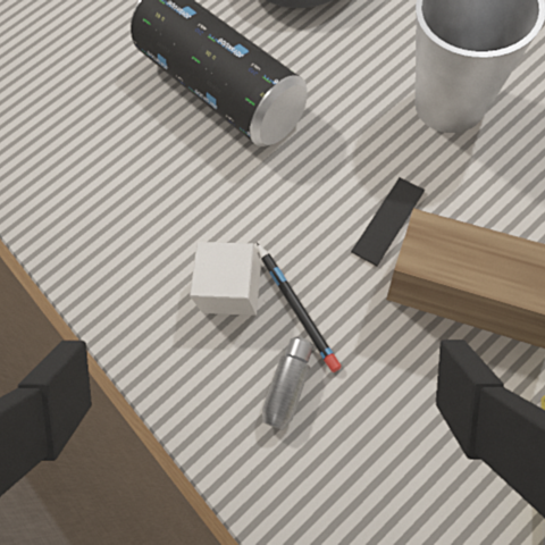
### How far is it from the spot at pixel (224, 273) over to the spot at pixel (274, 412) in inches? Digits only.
3.3

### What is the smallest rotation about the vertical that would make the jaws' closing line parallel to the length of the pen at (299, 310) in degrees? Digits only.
60

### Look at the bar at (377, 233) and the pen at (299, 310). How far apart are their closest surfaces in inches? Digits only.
1.8

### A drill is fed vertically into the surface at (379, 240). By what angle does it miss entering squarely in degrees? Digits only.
0

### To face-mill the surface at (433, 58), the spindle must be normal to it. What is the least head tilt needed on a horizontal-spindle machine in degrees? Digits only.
7

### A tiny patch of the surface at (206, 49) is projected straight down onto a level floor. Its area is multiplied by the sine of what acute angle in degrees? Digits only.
73

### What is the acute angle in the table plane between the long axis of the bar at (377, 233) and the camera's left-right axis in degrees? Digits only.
57

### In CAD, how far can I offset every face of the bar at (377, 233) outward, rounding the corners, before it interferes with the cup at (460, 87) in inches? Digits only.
1.8

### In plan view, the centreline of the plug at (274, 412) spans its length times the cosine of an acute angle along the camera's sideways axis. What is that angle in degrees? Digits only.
70

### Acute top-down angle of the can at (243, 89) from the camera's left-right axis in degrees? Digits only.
45

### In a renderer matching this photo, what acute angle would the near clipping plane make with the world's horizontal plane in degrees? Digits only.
22

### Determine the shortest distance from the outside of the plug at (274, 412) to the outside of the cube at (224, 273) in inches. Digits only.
1.1

